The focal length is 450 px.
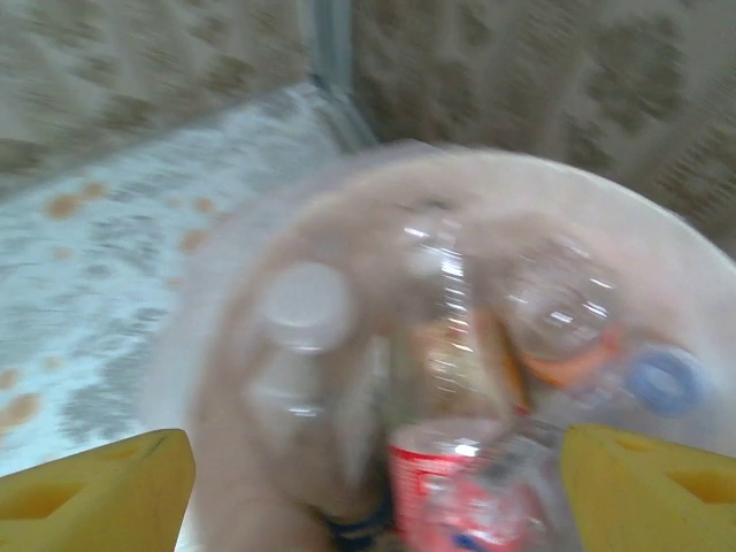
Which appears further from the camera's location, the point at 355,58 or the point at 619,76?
the point at 355,58

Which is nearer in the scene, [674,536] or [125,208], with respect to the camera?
[674,536]

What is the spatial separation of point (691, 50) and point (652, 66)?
0.02 metres

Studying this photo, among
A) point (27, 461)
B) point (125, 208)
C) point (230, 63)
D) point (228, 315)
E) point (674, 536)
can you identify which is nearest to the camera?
point (674, 536)

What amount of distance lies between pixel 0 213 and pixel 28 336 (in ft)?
0.57

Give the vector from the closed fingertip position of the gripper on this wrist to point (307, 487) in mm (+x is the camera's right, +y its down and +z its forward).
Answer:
(-33, 70, 129)

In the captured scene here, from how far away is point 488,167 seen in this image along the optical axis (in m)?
0.23

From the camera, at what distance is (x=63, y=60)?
48.9 cm

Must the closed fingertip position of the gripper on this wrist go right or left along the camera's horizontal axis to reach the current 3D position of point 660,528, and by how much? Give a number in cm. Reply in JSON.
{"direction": "right", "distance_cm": 4.0}

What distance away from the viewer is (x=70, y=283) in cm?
51.1

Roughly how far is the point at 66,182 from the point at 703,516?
0.68 meters

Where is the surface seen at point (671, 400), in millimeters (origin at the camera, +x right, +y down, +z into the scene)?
(165, 69, 244)

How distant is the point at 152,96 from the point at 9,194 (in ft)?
0.72

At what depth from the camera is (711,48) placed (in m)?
0.21

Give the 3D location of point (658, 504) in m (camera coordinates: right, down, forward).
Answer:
(0.041, 0.033, 0.064)

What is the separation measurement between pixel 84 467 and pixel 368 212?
0.18 m

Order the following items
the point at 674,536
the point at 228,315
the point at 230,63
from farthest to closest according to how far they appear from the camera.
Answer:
the point at 230,63 > the point at 228,315 > the point at 674,536

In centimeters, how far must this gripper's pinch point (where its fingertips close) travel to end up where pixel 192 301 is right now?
12.5

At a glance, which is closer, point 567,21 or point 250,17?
point 567,21

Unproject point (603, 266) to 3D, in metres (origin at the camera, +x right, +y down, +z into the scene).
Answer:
(0.135, -0.006, 0.260)

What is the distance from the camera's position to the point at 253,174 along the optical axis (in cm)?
57.6

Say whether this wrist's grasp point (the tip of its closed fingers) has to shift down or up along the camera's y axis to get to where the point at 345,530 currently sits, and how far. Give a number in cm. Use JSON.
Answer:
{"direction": "down", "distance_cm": 9.9}

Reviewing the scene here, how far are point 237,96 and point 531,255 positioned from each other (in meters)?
0.53

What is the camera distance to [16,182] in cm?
57.7

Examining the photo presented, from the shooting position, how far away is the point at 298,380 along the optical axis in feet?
0.70

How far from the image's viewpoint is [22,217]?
0.54 m

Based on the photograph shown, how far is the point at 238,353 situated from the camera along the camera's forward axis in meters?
0.21
